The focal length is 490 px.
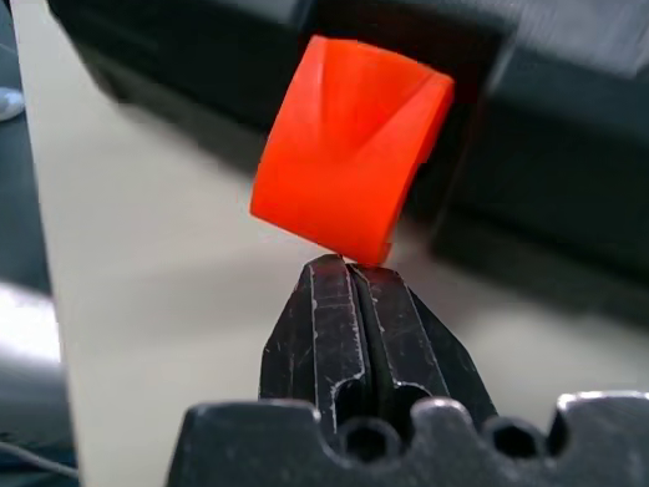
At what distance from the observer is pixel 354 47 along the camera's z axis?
0.309 ft

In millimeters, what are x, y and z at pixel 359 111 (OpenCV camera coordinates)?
(6, -24, 89)

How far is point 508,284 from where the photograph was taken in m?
0.14

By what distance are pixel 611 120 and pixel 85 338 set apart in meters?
0.13

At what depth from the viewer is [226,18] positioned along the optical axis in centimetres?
11.4

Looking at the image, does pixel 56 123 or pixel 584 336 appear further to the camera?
pixel 56 123

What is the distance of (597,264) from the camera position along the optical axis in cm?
10.8

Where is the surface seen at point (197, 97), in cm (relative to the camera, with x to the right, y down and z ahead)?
(-3.7, -4.2, 14.2)

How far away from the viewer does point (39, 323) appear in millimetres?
278

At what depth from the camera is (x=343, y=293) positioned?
82 mm

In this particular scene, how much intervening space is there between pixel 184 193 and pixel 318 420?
0.12m

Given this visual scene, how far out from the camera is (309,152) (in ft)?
0.29

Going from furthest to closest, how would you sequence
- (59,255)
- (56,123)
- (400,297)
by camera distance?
(56,123), (59,255), (400,297)

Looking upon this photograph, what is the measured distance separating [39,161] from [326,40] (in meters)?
0.12

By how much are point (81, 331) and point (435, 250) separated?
98 millimetres

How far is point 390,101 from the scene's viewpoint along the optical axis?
0.301 feet

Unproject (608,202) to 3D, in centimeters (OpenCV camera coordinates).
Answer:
(5.5, -0.8, 9.7)

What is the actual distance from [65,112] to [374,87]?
142 millimetres

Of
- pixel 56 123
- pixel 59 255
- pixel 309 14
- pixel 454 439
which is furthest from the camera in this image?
pixel 56 123

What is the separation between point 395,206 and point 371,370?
0.103ft

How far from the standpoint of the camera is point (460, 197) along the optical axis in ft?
0.36

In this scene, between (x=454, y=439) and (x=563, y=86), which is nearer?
(x=454, y=439)

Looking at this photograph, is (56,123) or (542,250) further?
(56,123)
